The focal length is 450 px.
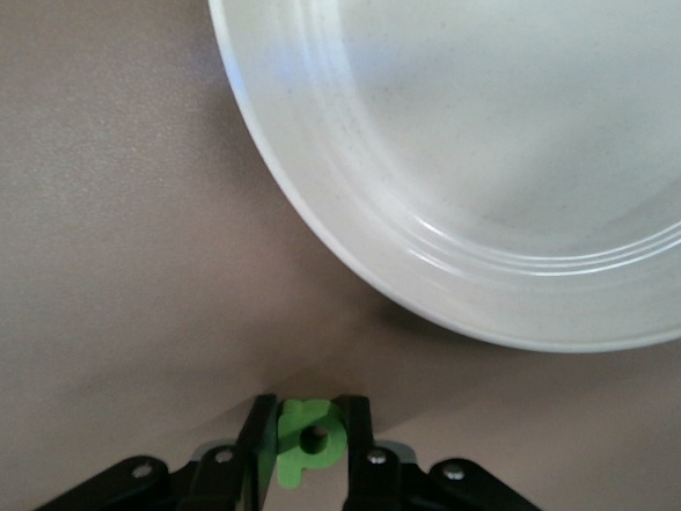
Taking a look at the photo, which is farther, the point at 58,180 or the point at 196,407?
the point at 196,407

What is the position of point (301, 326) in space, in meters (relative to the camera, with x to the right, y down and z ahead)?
(-0.013, 0.024, 0.150)

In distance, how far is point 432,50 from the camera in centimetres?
12.3

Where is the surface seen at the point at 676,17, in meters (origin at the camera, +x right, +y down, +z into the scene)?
(0.093, -0.066, 0.123)

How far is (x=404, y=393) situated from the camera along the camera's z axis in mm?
160

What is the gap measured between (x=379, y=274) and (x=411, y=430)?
3.09 inches

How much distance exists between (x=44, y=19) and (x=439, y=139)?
0.11 metres

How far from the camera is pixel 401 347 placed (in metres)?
0.15

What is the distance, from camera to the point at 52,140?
0.13 metres

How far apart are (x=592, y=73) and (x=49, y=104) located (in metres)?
0.15

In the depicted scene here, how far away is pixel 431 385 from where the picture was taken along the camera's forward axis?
15.9 centimetres

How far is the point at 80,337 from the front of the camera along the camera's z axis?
0.485 feet

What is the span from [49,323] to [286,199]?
8.8 cm

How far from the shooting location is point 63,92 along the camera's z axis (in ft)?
0.41

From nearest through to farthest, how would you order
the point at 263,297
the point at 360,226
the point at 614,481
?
the point at 360,226 < the point at 263,297 < the point at 614,481

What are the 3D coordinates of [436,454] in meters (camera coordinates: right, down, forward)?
(0.036, 0.076, 0.168)

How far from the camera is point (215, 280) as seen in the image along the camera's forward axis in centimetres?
14.4

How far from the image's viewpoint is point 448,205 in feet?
0.44

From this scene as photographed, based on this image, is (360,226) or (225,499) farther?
(360,226)

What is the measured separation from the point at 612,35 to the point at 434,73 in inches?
2.00

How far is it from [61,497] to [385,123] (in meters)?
0.12

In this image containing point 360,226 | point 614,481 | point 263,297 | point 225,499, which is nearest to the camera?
point 225,499

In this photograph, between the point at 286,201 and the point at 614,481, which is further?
the point at 614,481
